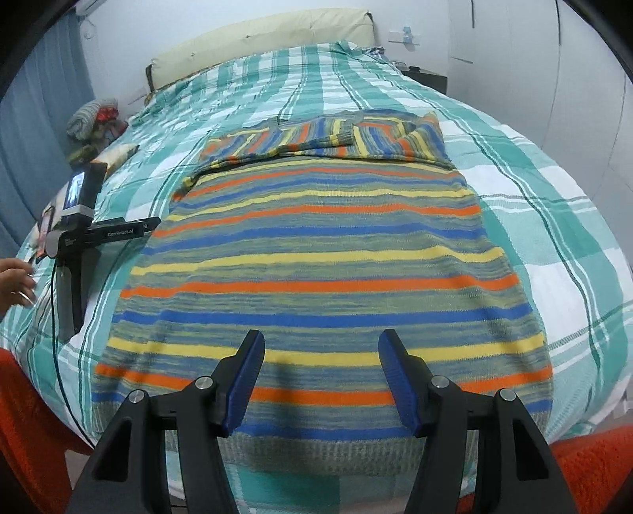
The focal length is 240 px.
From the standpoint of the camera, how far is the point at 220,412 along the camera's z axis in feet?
0.206

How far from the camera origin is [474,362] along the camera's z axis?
0.390 ft

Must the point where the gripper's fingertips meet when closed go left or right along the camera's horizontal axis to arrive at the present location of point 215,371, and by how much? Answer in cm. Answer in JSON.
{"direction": "left", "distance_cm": 4.0}

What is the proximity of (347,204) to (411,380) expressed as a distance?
17.2cm

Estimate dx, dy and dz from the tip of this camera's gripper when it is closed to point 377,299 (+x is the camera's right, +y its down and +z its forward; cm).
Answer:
(3.8, -1.7, 2.5)

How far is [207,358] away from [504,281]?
220mm

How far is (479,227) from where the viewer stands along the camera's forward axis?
181mm

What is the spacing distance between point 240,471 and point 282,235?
179mm

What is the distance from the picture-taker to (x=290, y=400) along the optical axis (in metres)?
0.125

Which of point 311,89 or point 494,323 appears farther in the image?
point 311,89

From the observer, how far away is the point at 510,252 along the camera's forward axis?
0.533ft

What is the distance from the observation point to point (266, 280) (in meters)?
0.171

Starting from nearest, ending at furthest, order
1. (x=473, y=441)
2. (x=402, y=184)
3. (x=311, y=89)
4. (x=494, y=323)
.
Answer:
(x=473, y=441) < (x=494, y=323) < (x=402, y=184) < (x=311, y=89)

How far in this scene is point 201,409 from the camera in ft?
0.198

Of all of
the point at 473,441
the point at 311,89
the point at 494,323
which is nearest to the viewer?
the point at 473,441

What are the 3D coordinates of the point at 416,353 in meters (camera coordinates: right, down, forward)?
(0.059, 0.049, 0.130)

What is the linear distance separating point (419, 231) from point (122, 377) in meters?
0.271

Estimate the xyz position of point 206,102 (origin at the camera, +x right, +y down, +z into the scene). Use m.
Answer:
(-0.500, -0.756, 0.824)

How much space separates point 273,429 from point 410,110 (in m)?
0.539

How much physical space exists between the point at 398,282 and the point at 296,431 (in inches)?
4.53

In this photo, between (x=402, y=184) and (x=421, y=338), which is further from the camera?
(x=402, y=184)

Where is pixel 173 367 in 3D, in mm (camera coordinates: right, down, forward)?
(-100, 68, 138)

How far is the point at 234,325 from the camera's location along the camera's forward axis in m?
0.152

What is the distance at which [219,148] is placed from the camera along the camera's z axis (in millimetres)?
321

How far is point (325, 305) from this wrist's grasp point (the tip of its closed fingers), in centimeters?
3.0

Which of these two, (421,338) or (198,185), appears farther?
(198,185)

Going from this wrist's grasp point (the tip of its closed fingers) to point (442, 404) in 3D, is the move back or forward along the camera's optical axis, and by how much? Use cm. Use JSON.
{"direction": "back", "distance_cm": 6.9}
